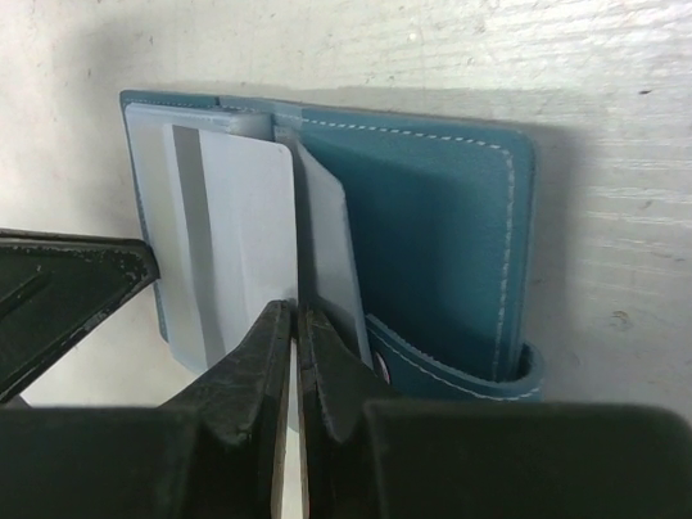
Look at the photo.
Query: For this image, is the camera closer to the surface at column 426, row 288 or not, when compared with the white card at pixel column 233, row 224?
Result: Yes.
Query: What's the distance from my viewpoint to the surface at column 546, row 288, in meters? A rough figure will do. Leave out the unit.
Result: 0.11
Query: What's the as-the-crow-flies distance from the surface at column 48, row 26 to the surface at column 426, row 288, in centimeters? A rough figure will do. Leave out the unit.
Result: 22
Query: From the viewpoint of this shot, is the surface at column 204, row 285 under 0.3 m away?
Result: Yes.
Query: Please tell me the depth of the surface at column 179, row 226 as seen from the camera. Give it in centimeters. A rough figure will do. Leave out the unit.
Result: 18
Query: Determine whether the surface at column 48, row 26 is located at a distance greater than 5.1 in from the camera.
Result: Yes.
